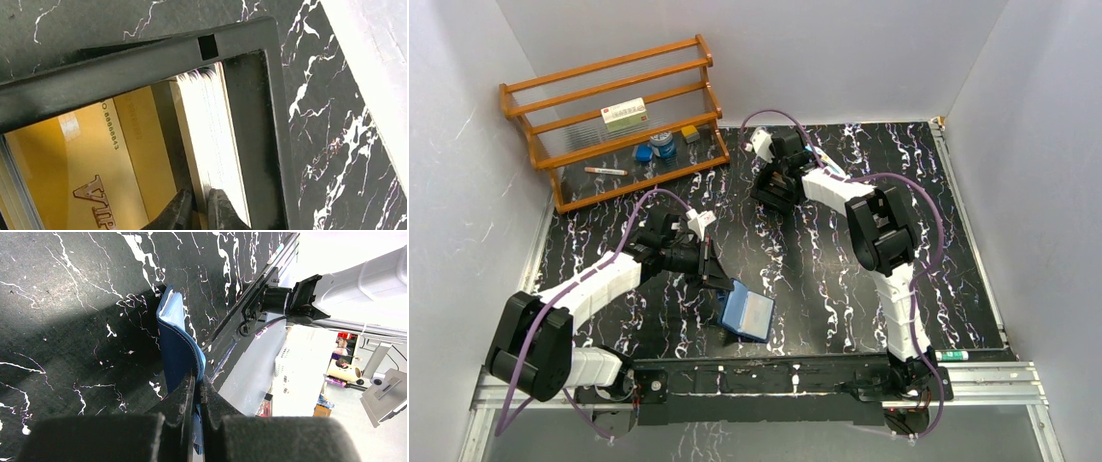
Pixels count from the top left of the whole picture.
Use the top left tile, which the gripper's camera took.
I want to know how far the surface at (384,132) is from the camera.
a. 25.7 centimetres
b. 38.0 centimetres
b. 38.0 centimetres
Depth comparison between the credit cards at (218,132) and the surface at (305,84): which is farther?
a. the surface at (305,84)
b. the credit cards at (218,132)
a. the surface at (305,84)
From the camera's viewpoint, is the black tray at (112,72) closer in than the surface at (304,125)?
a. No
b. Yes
b. Yes
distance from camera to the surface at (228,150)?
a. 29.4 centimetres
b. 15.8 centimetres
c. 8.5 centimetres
b. 15.8 centimetres
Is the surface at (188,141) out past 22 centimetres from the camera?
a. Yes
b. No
b. No
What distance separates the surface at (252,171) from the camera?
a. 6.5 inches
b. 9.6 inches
a. 6.5 inches
